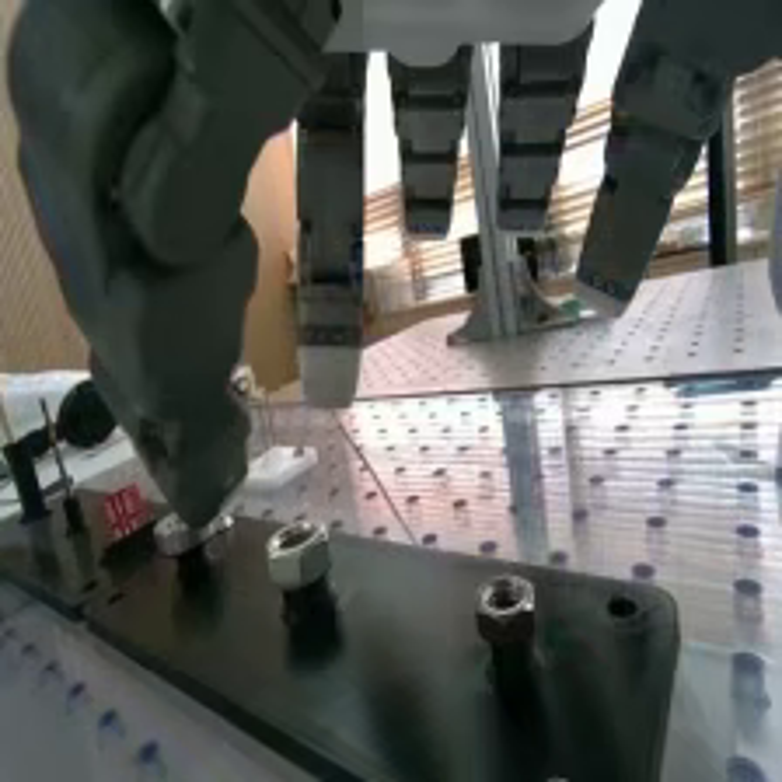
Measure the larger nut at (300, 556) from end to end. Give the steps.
Actual size ≈ 1.8 cm
Edges: (270, 556), (329, 556)
Apparent size = 329 - 270 = 59 px
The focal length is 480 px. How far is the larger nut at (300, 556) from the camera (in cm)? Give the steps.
Distance = focal length × actual size / apparent size = 480 × 1.8 / 59 = 14.6 cm
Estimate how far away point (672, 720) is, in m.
0.10
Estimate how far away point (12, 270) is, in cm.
199.7
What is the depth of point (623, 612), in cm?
12.2
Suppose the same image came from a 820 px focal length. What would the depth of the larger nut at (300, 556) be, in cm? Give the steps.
Distance = focal length × actual size / apparent size = 820 × 1.8 / 59 = 25.0 cm
